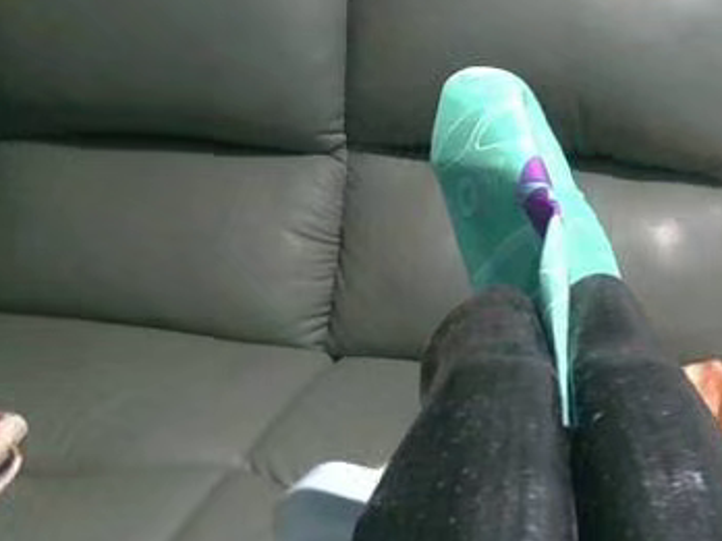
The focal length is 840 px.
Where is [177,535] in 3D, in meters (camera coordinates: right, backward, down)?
(-0.155, -0.738, 0.226)

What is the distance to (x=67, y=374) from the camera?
0.98m

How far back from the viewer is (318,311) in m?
1.05

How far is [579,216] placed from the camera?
0.372 ft

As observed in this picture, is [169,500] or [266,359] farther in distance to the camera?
[266,359]

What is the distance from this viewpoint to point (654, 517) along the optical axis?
0.188ft

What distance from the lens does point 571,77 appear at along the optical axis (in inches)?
36.44

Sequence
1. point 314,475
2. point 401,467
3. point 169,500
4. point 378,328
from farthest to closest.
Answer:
1. point 378,328
2. point 169,500
3. point 314,475
4. point 401,467

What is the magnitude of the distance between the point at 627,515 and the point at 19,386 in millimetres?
987

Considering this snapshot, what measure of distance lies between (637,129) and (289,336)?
48.6cm

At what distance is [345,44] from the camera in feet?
3.40

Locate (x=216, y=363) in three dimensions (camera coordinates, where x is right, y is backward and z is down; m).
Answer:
(-0.165, -0.997, 0.108)

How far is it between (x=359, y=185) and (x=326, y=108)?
103 mm

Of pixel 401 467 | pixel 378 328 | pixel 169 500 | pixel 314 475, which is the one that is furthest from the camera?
pixel 378 328

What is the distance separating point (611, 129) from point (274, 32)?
41.9 centimetres

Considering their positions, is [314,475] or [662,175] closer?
[314,475]

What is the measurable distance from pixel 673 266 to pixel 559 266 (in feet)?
2.90

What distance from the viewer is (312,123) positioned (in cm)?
106.1

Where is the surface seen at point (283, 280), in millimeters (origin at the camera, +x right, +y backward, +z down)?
(-95, -1052, 13)

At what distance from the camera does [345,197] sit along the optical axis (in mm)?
1062

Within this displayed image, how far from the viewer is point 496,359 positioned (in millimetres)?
72

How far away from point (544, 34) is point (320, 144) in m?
0.31
